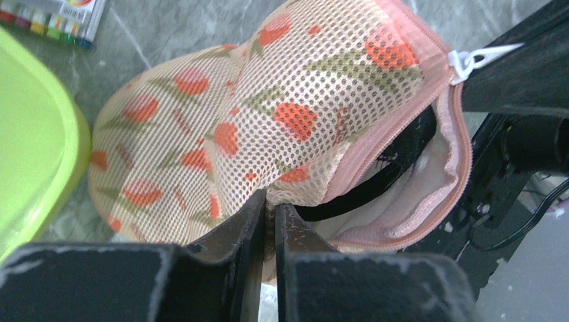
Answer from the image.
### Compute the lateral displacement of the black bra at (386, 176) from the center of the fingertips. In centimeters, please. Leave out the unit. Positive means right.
4.9

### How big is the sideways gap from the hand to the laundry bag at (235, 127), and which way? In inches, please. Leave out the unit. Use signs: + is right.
-0.7

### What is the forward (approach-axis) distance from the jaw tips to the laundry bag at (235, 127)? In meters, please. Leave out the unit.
0.025

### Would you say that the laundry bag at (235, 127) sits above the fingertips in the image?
yes

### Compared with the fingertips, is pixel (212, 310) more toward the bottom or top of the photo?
bottom

